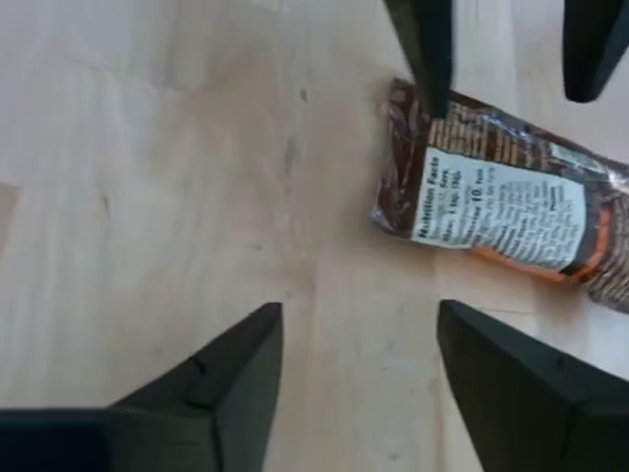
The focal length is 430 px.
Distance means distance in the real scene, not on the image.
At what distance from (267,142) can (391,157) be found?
46mm

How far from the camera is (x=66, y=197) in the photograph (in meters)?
0.12

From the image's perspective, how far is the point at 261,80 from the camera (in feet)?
0.51

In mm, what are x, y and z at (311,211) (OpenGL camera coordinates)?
(-1, 8, -146)

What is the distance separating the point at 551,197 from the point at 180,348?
0.14 meters

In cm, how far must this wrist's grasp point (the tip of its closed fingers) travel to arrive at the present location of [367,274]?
3.8

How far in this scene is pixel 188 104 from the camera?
14.4 cm

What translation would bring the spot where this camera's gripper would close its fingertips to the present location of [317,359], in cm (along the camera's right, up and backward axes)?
(-1.0, -1.9, -2.4)

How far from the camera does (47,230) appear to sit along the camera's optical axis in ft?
0.40

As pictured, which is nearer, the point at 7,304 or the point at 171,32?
the point at 7,304

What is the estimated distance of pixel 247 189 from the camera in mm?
142

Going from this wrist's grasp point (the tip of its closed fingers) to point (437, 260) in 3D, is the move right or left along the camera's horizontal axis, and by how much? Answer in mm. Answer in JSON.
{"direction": "right", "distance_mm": 34}

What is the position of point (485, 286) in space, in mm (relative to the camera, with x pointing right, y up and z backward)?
(64, -19, -159)

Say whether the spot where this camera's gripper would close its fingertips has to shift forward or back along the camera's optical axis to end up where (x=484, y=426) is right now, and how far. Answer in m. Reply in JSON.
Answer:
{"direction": "back", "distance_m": 0.028}

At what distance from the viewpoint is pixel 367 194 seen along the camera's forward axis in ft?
0.51

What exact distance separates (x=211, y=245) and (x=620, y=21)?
129 millimetres

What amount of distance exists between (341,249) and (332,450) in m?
0.06

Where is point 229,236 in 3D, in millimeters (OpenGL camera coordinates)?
(-27, 0, -136)

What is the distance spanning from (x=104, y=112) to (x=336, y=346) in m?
0.10

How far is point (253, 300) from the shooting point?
0.13 meters

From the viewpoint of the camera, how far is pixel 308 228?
0.473ft

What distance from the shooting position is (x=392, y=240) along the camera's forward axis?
152 mm

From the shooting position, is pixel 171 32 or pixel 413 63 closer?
pixel 413 63

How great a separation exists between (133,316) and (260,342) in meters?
0.06
